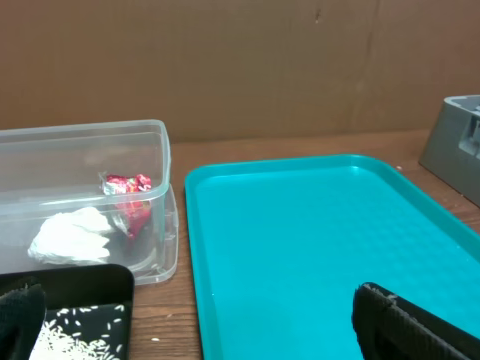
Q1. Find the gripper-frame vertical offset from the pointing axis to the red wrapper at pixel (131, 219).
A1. 3.3 in down.

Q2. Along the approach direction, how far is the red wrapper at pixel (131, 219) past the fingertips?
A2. 6.7 in.

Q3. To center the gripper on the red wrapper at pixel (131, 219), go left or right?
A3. Left.

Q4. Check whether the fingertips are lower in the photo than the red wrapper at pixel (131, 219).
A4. Yes.

